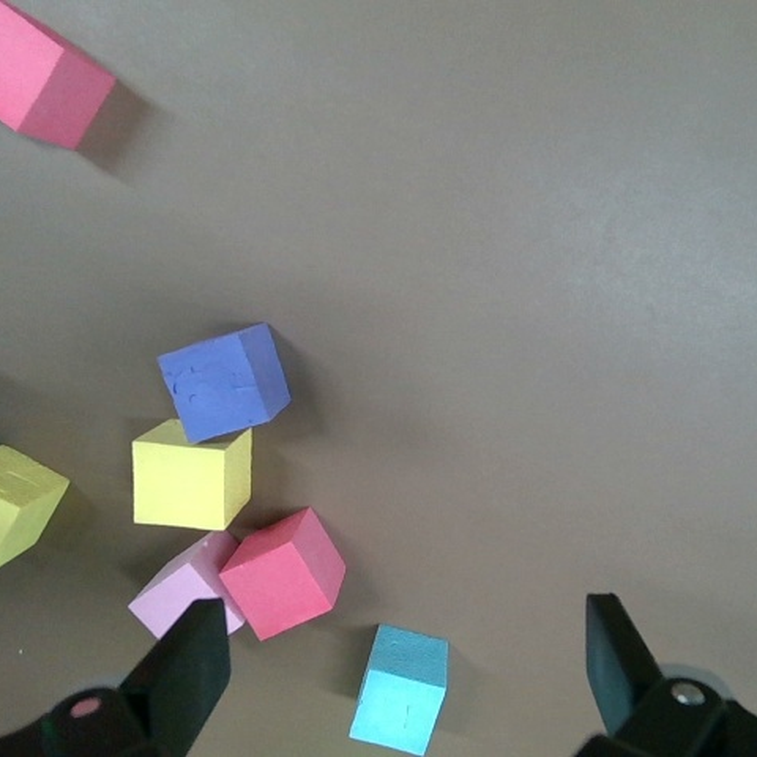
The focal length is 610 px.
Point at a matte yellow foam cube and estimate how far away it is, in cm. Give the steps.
Position in the image: (190, 484)
Edge pixels: (135, 472), (250, 477)
Span in pixels = √((250 − 135)² + (477 − 472)²) = 115 px
Physical span ≈ 7.9 cm
Depth = focal length × physical span ÷ span in pixels = 610 × 7.9 ÷ 115 = 41.9 cm
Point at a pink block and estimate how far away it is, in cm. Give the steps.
Position in the image: (284, 574)
Edge pixels: (237, 603), (334, 546)
Span in pixels = √((334 − 237)² + (603 − 546)²) = 113 px
Physical span ≈ 7.9 cm
Depth = focal length × physical span ÷ span in pixels = 610 × 7.9 ÷ 113 = 42.6 cm
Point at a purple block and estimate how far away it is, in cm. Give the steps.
Position in the image: (226, 382)
Edge pixels: (173, 400), (280, 367)
Span in pixels = √((280 − 173)² + (400 − 367)²) = 112 px
Physical span ≈ 7.5 cm
Depth = focal length × physical span ÷ span in pixels = 610 × 7.5 ÷ 112 = 40.8 cm
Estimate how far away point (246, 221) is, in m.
0.436
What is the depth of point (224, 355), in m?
0.396
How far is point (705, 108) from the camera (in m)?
0.417
